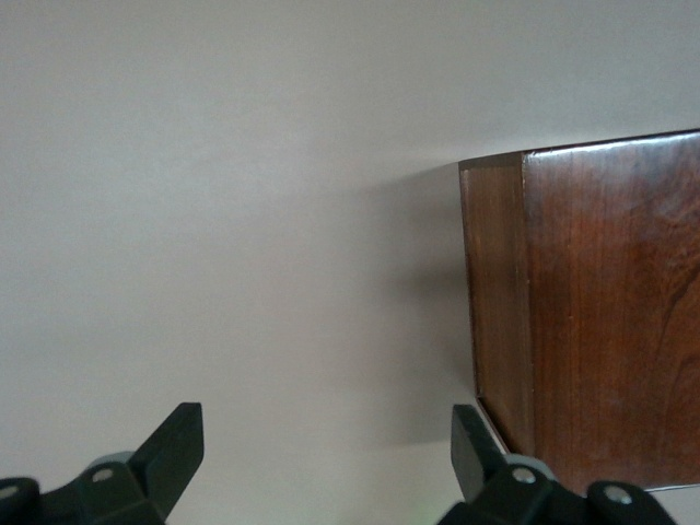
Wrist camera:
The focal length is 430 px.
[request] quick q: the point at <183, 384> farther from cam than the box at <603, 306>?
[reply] Yes.
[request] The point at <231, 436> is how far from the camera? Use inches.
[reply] That's 25.0 in.
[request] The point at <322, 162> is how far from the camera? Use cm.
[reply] The depth is 55.7 cm.
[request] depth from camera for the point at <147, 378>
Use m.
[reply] The camera is 0.616 m from the point at <147, 378>.
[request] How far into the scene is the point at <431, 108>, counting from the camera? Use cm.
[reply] Depth: 54.5 cm.
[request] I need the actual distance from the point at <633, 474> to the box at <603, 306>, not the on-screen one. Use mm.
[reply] The distance is about 179 mm.
